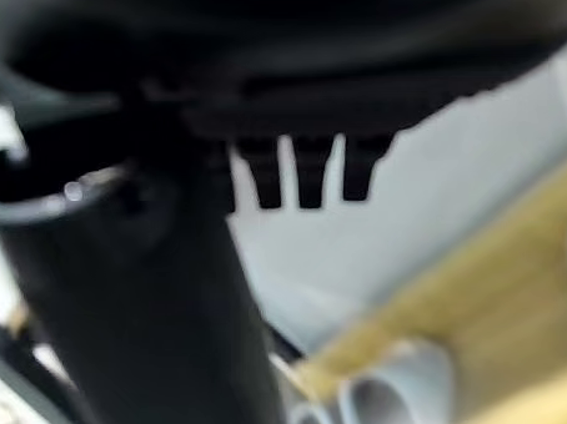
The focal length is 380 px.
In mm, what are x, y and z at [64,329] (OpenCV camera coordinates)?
(-37, 20, 65)

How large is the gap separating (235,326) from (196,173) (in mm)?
32

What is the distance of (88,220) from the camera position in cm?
5.6

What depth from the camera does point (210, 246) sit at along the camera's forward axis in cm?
6.8

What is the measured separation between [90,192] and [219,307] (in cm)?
3.0

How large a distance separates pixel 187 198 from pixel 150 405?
1.69 inches

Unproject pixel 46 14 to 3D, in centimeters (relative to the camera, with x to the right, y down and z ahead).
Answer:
(-2.9, -2.4, 4.8)

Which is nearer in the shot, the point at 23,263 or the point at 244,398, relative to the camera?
the point at 23,263

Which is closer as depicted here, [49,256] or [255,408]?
[49,256]

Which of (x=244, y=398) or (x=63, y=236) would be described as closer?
(x=63, y=236)

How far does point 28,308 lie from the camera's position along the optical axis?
64mm

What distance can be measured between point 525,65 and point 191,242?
2.33 inches

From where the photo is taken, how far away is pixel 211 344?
7.2 cm

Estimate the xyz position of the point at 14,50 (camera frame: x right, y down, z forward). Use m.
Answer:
(-0.035, -0.021, 0.052)

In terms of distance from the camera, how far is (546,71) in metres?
0.38

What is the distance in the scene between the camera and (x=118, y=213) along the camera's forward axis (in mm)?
58

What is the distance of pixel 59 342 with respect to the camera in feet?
0.22

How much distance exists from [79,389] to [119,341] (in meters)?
0.02

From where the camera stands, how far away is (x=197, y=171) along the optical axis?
6.5 centimetres

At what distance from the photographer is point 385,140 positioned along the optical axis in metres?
0.09
